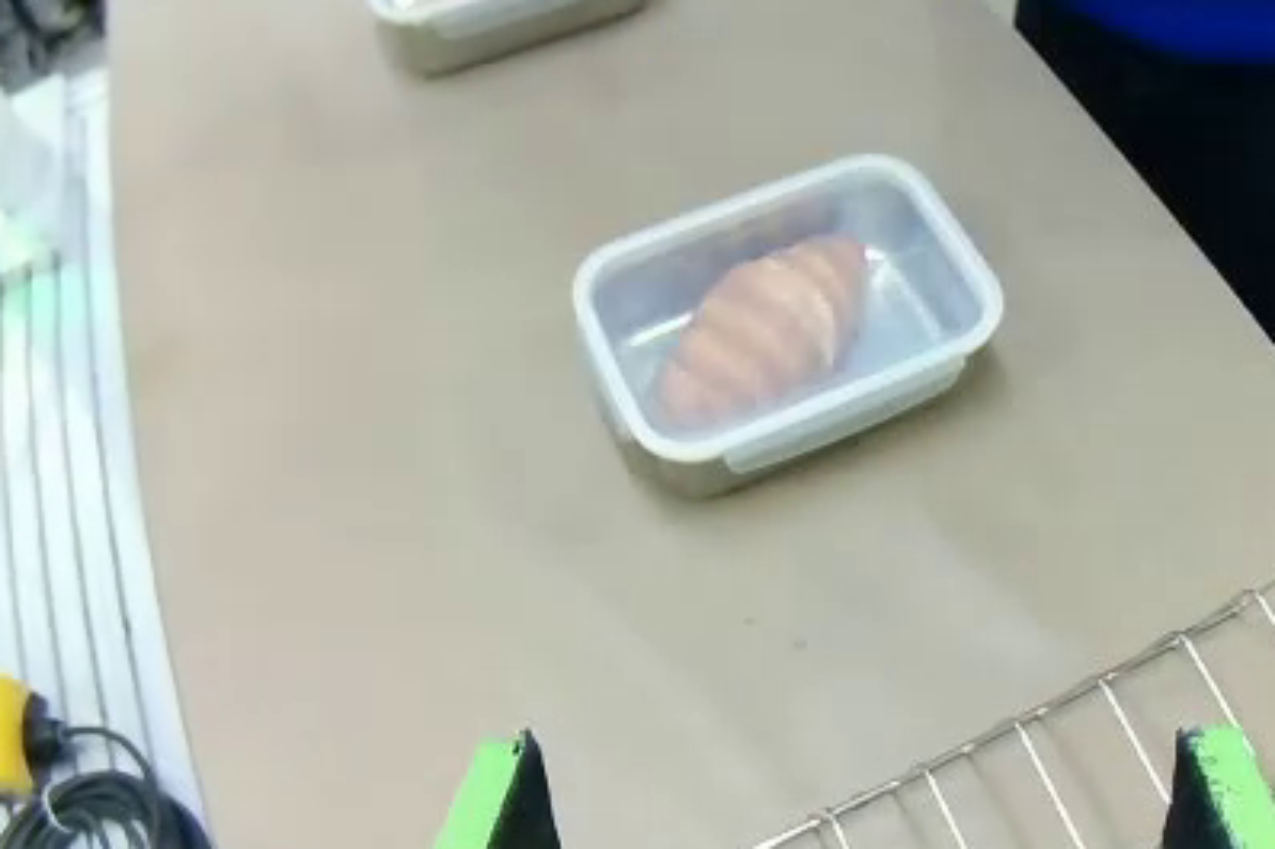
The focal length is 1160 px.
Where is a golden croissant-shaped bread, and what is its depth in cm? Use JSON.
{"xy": [770, 331], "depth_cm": 56.8}
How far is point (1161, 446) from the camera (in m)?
0.569
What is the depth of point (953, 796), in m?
0.482
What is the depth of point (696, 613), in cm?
53.0
